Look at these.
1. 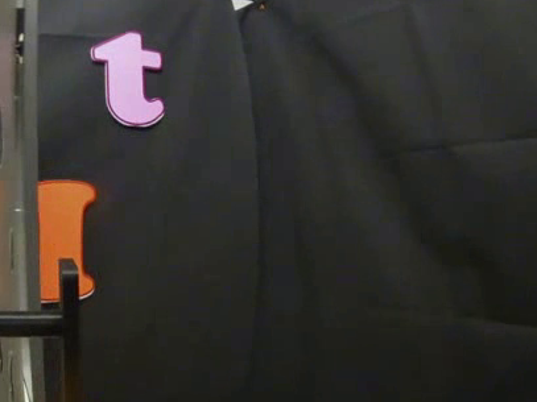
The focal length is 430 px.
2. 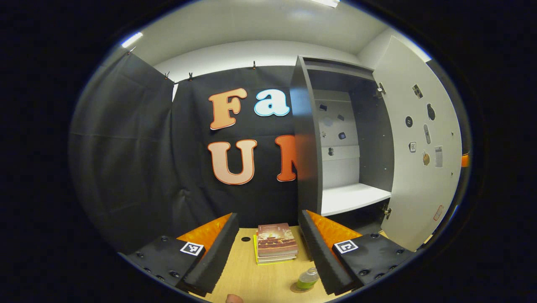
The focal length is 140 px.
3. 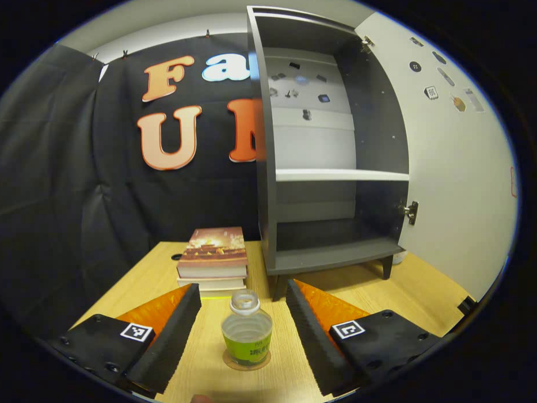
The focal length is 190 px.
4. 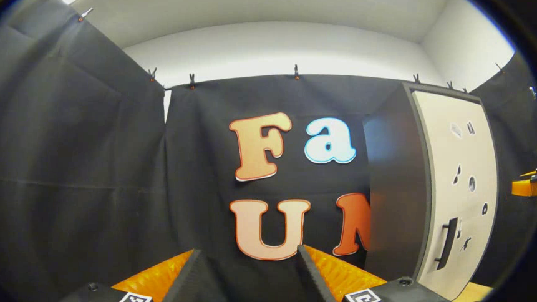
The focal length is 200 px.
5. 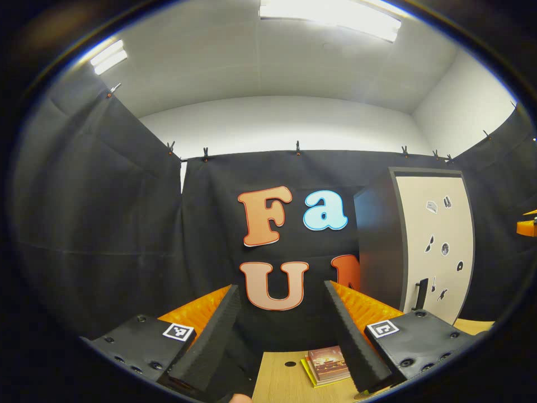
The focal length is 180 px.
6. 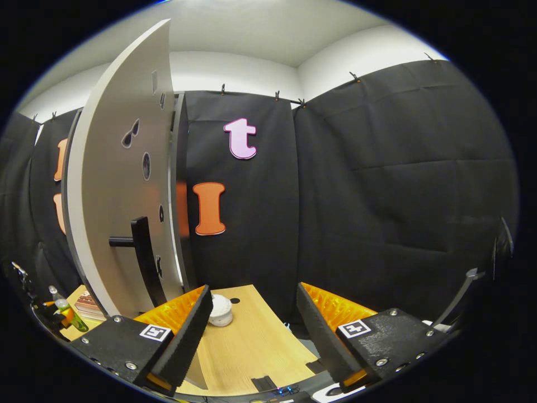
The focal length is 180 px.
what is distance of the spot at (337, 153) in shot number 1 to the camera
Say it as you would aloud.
forty-seven centimetres
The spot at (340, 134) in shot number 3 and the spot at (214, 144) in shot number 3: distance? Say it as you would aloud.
fifty centimetres
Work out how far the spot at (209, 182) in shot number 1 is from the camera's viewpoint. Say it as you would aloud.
forty-nine centimetres
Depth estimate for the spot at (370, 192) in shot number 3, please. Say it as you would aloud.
fifty-five centimetres
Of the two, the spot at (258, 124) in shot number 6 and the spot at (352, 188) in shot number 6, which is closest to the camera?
the spot at (352, 188) in shot number 6
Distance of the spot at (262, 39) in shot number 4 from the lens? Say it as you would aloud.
one hundred sixty-six centimetres
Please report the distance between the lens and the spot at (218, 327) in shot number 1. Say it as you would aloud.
forty-nine centimetres
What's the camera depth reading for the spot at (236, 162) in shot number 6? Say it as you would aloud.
forty-three centimetres
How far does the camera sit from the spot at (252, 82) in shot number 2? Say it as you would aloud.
eighty-seven centimetres
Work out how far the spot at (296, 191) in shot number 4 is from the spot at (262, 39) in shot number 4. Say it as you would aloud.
one hundred sixty-seven centimetres
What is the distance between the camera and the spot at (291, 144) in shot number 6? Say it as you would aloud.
fifty centimetres
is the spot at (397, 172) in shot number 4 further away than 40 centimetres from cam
yes
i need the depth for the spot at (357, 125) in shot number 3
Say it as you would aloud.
fifty-seven centimetres
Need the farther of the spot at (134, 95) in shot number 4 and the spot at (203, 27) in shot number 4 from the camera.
the spot at (203, 27) in shot number 4
